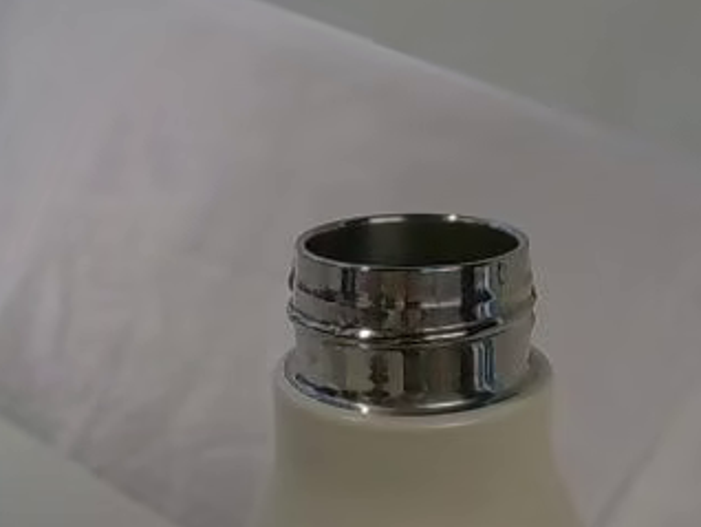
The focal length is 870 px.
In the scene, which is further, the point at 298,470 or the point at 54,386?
the point at 54,386

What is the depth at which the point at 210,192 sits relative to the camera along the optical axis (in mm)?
581

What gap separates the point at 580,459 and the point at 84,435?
35.9cm

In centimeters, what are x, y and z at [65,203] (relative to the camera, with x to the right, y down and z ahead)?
(-20.2, -4.1, 63.0)

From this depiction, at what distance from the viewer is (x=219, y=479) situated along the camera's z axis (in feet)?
1.925

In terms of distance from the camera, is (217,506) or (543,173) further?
(217,506)

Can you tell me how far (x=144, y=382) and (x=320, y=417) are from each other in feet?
1.620

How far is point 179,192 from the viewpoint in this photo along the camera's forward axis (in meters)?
0.591

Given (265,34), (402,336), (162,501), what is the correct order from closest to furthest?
(402,336) < (265,34) < (162,501)

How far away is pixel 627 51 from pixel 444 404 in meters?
0.661

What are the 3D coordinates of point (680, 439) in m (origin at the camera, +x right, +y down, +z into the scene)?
(0.180, 0.096, 0.460)

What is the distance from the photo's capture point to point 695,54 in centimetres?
70.3

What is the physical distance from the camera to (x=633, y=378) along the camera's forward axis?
0.469 metres

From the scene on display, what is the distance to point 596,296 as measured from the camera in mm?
478

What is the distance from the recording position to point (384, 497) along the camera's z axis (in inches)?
5.33

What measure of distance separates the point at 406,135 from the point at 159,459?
283 millimetres

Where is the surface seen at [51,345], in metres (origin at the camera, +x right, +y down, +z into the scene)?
(-0.218, 0.061, 0.640)

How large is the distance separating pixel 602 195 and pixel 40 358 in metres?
0.416

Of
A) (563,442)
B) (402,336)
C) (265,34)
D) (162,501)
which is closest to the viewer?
(402,336)

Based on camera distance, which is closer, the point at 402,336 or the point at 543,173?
the point at 402,336

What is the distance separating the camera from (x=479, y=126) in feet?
1.671

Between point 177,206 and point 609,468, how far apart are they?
0.324 meters

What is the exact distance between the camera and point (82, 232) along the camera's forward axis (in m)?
0.625
